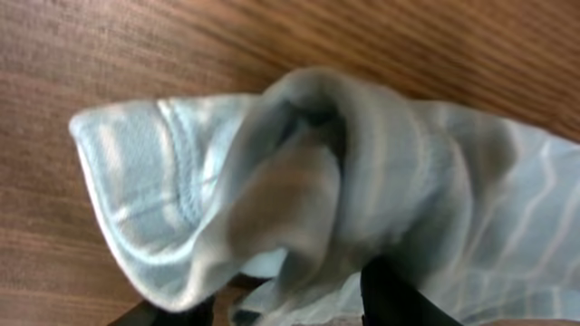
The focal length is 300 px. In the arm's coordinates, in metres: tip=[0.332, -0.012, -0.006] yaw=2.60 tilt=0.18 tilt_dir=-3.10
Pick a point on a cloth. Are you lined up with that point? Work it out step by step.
Cloth: at (291, 181)
Spot straight below the gripper: (287, 267)
Offset right in the image ~ -0.001 m
Offset up in the image ~ 0.036 m
Image right, in the arm's axes = (cos(yaw), sin(yaw)) = (cos(2.60), sin(2.60)) = (-0.857, 0.516)
Image up, in the arm's axes = (-sin(yaw), cos(yaw)) = (-0.516, -0.857)
Move = offset right * image right + offset up * image up = -0.001 * (-0.857, 0.516) + 0.036 * (-0.516, -0.857) = (-0.018, -0.031) m
Target = tip + move = (0.332, -0.012) + (-0.018, -0.031) = (0.314, -0.043) m
Distance to move = sqrt((-0.018)**2 + (-0.031)**2) = 0.036 m
Lined up (within 0.02 m)? 0.036 >= 0.02, so no
